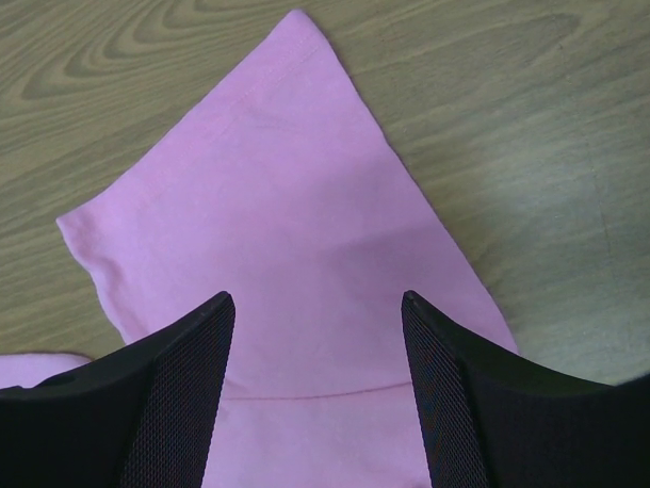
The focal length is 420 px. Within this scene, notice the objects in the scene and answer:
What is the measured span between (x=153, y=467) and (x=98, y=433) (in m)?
0.025

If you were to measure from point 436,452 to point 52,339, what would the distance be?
26.1 cm

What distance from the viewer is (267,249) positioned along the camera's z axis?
0.216 meters

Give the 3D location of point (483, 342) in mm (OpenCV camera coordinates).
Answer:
(36, 23, 95)

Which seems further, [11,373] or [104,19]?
[11,373]

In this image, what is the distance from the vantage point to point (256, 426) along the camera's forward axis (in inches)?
9.08

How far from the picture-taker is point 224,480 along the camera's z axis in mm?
241

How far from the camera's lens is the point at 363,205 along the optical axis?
19.9cm

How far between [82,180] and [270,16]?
0.472 ft

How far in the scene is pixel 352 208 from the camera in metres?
0.201

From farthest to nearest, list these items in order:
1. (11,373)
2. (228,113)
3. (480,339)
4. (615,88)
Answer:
(11,373) > (228,113) > (615,88) > (480,339)

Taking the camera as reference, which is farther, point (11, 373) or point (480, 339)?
point (11, 373)

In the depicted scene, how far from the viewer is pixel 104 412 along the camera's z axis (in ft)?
0.223

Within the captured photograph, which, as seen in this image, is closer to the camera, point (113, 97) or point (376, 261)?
point (376, 261)

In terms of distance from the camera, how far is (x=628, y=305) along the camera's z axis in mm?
172

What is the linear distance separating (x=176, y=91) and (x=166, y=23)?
35 millimetres

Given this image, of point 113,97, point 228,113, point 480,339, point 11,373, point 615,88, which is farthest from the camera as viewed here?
point 11,373

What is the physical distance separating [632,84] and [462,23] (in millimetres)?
72

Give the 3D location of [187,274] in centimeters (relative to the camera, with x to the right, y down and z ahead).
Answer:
(-7.6, 1.7, 23.2)

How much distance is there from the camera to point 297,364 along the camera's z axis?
8.61 inches

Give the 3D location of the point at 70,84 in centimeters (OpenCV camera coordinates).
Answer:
(-14.6, -9.2, 24.1)

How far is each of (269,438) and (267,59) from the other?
19.8 centimetres

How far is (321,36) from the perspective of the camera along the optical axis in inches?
7.60
